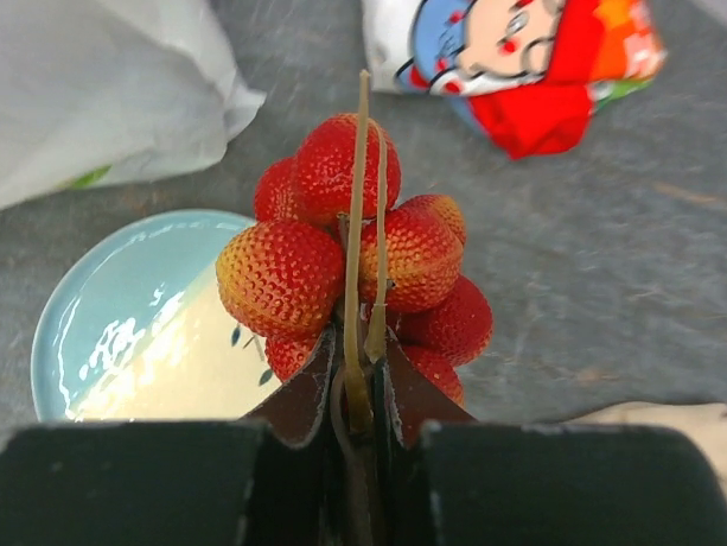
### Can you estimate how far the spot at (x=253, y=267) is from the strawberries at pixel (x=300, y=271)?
0.5 inches.

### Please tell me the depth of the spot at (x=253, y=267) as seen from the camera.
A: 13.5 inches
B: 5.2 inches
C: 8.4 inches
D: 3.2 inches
B: 5.2 inches

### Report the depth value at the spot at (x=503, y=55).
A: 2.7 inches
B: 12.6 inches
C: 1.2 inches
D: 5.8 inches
B: 12.6 inches

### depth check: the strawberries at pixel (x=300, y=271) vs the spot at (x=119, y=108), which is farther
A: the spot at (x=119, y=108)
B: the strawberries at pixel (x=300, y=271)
A: the spot at (x=119, y=108)

